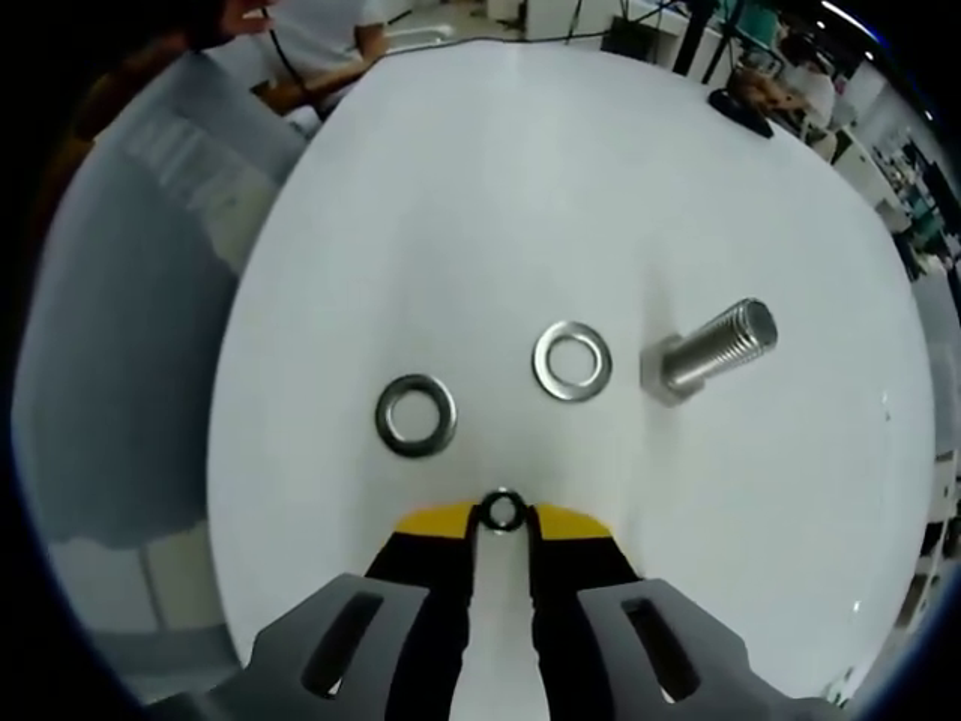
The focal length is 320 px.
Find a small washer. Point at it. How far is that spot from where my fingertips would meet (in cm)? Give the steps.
Where the fingertips would meet: at (500, 512), depth ~ 12.5 cm
Small washer: at (425, 383), depth ~ 13.4 cm
Forward = object depth - fingertip depth = 13.4 - 12.5 = 0.9 cm
Right of the fingertips ~ -3.2 cm
Down from the fingertips ~ -5.5 cm
Straight-line distance = sqrt(forward**2 + right**2 + down**2) = sqrt(0.9**2 + (-3.2)**2 + (-5.5)**2) = 6.4 cm
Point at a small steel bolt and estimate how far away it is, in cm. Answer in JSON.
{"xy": [739, 337], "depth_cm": 7.5}
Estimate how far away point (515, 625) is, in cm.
10.7
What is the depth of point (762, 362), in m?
0.135
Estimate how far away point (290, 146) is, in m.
0.182
